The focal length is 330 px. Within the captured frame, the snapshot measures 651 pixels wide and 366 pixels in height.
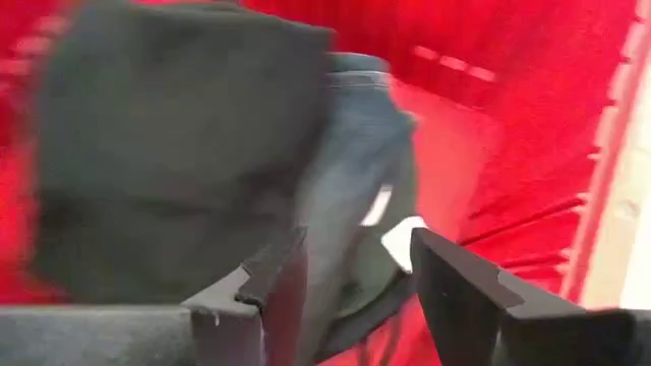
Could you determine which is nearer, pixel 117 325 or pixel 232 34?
pixel 117 325

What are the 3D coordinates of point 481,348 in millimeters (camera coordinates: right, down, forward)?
(31, 33, 65)

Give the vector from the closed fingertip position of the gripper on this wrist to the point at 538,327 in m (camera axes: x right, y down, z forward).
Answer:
(0.022, 0.003, -0.059)

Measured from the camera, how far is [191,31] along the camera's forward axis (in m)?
0.201

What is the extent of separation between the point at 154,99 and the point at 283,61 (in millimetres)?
87

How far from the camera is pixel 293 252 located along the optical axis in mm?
83

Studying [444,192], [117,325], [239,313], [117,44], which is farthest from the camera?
[444,192]

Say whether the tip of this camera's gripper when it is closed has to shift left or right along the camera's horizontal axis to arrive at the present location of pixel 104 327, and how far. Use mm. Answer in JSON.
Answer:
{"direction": "left", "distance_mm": 34}

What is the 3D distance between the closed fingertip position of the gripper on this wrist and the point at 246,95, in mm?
150

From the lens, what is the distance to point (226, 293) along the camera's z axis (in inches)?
2.48

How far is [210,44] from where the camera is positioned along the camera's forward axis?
0.677 feet

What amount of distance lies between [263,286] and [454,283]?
43 millimetres

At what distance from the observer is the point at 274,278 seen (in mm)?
69

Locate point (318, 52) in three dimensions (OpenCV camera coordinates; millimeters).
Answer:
(-6, -93, 230)

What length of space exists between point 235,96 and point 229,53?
0.027 meters

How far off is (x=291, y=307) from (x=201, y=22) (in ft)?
0.616

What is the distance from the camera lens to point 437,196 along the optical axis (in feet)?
1.183

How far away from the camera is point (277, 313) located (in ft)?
0.226

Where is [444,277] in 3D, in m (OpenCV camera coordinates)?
(0.029, 0.023, 0.080)

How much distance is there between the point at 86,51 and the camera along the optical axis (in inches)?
7.70

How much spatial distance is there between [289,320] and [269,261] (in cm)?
1.6

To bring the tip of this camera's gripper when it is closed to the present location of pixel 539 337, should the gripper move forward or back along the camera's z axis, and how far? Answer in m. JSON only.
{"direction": "back", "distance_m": 0.059}

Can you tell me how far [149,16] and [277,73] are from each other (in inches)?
3.21

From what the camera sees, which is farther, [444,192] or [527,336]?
[444,192]

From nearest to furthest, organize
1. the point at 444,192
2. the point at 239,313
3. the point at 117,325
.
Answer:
the point at 117,325 → the point at 239,313 → the point at 444,192

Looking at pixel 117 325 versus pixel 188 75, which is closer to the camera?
pixel 117 325

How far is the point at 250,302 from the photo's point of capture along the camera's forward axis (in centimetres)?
5.9
